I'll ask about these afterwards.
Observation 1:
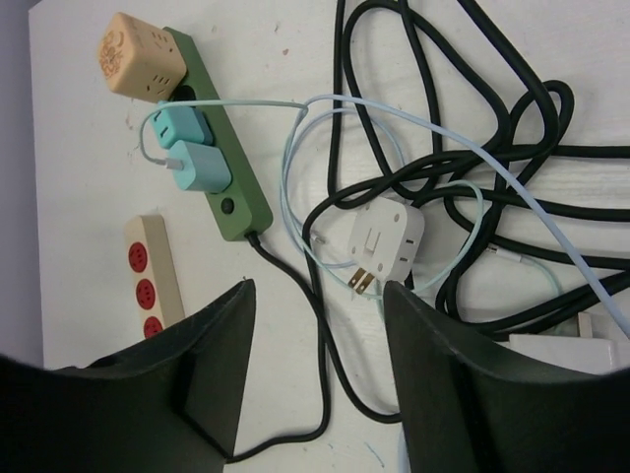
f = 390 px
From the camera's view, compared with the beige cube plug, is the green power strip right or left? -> Right
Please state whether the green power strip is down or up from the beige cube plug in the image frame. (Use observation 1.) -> Down
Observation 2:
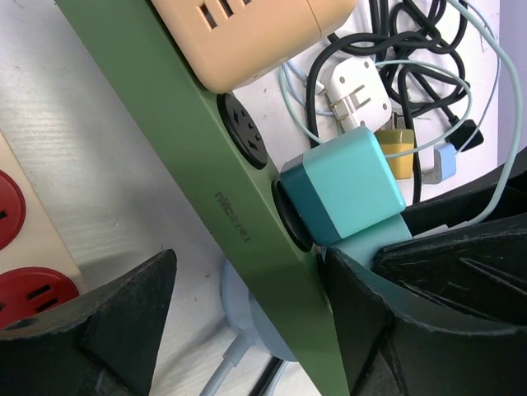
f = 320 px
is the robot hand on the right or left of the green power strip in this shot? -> Right
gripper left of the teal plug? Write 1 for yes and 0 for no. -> 1
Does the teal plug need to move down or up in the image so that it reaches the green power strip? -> Up
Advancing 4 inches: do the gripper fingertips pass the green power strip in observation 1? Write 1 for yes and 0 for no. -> 0
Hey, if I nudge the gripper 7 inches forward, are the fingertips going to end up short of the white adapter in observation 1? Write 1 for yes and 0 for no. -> 0
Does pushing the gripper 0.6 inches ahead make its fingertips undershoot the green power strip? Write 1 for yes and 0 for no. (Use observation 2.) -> 1
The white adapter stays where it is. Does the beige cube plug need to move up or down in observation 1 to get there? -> Down
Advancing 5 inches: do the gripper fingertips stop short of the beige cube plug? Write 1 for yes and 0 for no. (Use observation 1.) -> 1
